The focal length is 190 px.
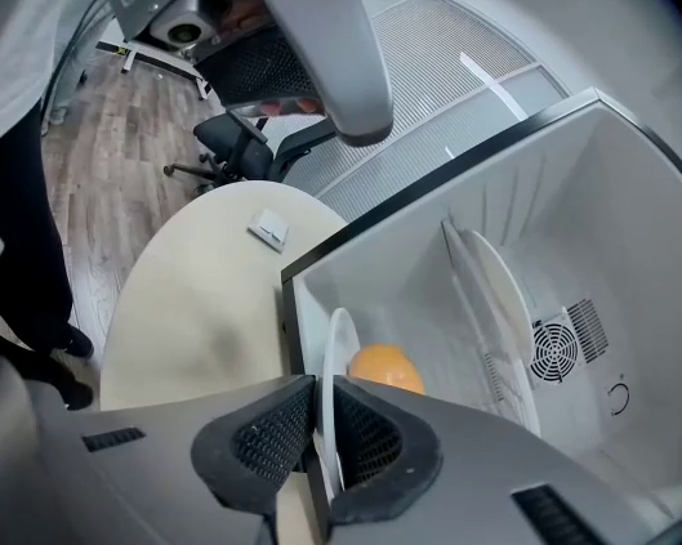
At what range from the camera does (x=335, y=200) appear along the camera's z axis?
4.242 feet

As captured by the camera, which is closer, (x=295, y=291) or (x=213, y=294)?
(x=213, y=294)

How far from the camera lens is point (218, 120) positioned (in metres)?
0.821

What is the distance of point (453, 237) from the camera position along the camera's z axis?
17.7cm

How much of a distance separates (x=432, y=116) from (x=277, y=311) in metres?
1.406

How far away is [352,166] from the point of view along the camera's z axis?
1.216 metres

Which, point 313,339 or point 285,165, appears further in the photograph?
point 285,165

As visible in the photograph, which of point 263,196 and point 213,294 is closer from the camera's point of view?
point 213,294

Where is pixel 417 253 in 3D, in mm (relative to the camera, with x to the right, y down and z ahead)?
(89, -23, 224)

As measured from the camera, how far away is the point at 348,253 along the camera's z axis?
201 millimetres

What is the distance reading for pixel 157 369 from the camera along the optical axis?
10.3 centimetres

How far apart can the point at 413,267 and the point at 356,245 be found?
0.097 metres

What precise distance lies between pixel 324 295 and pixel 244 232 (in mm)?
148

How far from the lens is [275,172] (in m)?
1.005

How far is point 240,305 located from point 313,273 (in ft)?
0.303

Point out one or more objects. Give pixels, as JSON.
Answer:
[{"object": "white plate", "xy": [334, 343]}]

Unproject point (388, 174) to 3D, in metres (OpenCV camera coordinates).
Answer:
(0.300, -0.603, 1.138)

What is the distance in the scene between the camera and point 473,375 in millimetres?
250
